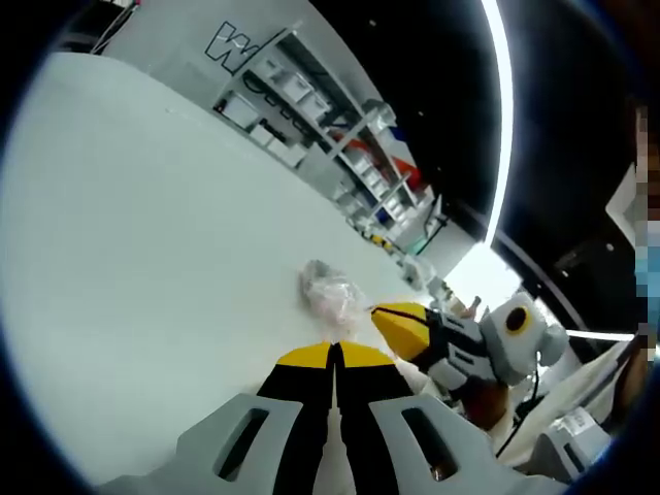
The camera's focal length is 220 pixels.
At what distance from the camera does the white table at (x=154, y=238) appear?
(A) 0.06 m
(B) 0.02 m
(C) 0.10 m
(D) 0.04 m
C

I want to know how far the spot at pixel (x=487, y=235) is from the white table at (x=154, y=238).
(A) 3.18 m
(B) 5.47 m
B

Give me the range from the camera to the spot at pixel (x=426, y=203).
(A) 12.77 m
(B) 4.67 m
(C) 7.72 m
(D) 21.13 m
B

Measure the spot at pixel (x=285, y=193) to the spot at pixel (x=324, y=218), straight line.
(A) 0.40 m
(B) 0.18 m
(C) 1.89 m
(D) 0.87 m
B

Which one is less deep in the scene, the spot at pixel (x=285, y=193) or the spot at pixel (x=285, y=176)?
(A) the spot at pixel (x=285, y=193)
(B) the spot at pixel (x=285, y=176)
A

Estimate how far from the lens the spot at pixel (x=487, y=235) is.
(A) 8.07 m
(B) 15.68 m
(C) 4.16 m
C

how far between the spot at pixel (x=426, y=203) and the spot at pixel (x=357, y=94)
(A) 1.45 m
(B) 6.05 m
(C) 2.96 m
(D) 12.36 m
C

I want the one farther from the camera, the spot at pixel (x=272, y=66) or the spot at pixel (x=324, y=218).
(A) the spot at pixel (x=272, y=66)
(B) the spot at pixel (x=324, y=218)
A

